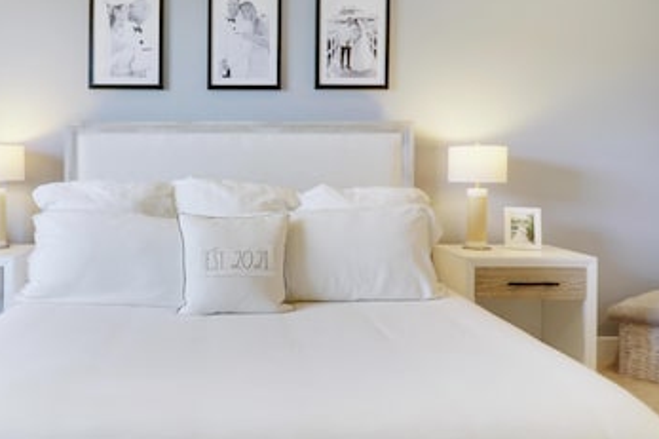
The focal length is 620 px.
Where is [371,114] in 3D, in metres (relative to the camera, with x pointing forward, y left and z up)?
(3.52, -0.22, 0.58)

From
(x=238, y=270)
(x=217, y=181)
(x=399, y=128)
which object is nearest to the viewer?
(x=238, y=270)

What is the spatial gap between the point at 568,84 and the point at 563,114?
171 mm

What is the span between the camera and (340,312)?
2295mm

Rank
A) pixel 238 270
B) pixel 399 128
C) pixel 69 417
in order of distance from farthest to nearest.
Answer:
pixel 399 128 → pixel 238 270 → pixel 69 417

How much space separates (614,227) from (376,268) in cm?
191

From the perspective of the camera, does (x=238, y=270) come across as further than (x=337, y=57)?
No

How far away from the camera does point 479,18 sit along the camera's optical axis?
3582 millimetres

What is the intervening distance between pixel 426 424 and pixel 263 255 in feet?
3.58

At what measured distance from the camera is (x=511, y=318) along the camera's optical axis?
12.1ft

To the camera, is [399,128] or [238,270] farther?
[399,128]

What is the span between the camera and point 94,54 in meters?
3.20

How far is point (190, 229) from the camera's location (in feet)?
7.71

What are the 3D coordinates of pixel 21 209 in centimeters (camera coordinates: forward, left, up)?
(321, 169, 5)

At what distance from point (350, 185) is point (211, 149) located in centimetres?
75

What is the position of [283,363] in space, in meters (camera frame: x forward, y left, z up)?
(1.67, 0.13, -0.38)

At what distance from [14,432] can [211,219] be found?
1.27 metres

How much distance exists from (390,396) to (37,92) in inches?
106

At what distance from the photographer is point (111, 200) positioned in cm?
276

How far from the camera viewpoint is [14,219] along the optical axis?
3.21 m

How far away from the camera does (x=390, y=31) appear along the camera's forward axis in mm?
3499

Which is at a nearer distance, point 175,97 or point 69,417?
point 69,417

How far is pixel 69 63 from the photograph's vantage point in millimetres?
3207
